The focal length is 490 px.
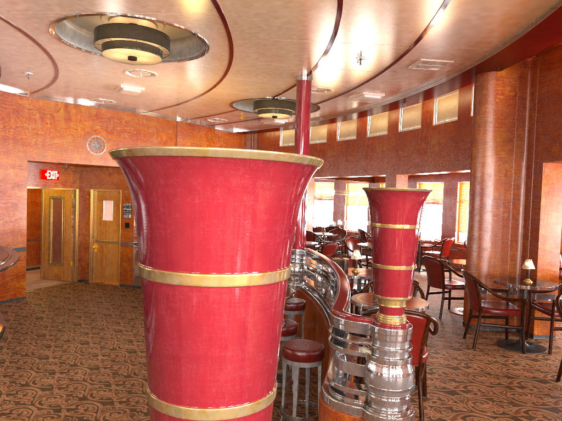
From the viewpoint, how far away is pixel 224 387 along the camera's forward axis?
2.65ft

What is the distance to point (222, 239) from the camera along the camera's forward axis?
2.53 feet

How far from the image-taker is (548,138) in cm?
552

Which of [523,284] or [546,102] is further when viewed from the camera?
[546,102]

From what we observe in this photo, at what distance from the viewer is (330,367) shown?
3183mm

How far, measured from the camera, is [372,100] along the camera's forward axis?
7.69m

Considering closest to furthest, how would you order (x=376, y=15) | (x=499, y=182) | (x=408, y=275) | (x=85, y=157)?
(x=408, y=275) → (x=376, y=15) → (x=499, y=182) → (x=85, y=157)

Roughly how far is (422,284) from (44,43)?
285 inches

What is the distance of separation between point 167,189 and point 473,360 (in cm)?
478

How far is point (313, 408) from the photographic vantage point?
453cm

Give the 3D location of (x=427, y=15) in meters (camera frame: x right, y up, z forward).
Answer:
(1.30, 1.79, 4.29)

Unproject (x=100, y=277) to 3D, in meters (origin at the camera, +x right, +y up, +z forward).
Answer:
(-3.84, -1.28, 10.36)

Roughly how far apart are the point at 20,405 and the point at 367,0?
15.3 ft

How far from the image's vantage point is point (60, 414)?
4240 millimetres

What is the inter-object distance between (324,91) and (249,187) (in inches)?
280

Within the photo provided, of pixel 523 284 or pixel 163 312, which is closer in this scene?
pixel 163 312

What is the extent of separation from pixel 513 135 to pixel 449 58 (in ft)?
4.14

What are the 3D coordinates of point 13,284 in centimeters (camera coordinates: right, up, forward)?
(-461, -117, 839)

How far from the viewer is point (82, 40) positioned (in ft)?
18.5

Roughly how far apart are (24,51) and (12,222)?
11.7 feet

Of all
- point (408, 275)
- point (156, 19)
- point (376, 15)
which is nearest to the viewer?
point (408, 275)

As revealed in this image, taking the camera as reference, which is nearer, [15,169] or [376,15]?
[376,15]

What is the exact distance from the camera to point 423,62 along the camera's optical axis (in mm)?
5734
